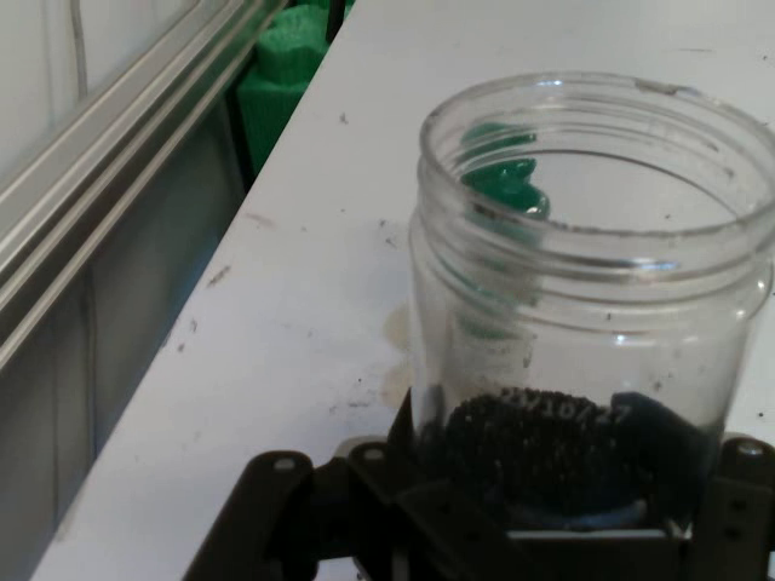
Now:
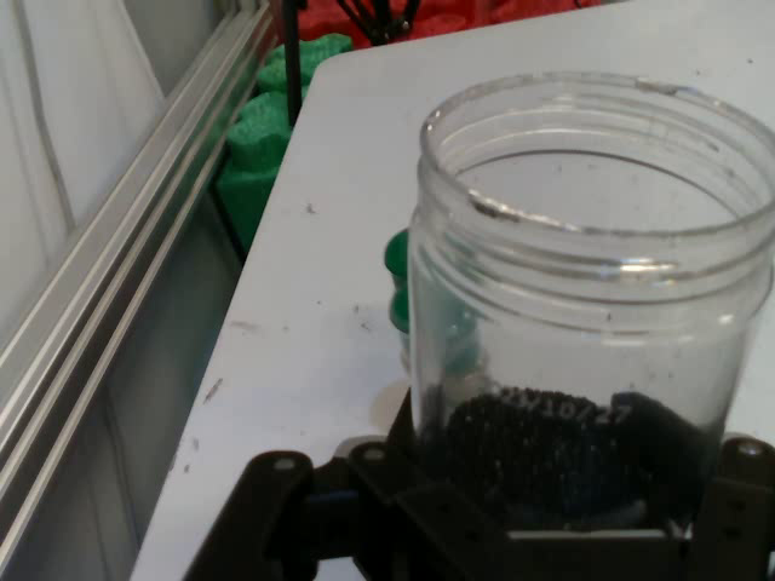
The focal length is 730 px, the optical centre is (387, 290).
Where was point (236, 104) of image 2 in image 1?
[271, 10]
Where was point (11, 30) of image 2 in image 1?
out of view
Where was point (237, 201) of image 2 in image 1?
[256, 111]
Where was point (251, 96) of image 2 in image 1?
[288, 5]
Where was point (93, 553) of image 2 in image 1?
[46, 438]
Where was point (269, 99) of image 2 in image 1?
[307, 11]
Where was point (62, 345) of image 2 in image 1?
[58, 208]
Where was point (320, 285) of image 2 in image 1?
[345, 194]
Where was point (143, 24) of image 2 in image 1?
out of view
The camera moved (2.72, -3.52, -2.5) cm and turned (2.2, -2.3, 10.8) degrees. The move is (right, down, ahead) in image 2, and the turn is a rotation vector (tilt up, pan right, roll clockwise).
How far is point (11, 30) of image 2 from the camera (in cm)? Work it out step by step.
In image 1: out of view, so can't triangulate
Estimated depth ≈ 60.3 cm
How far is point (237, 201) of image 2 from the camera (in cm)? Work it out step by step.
In image 1: (256, 111)
Lens distortion: small
With the camera's turn undone = (256, 111) rotated by (-2.2, 2.3, -10.8) degrees = (259, 166)
Disparity in y = 166 - 201 = -35 px
Pixels from centre = 166 - 290 = -124 px
Depth = (focal length * move down - pixels from centre * move ahead) / disparity = (730 * (-3.52) - (-124) * (-2.5)) / (-35) = (-2569.6 - 310) / (-35) = -2879.6 / (-35) = 82.3 cm
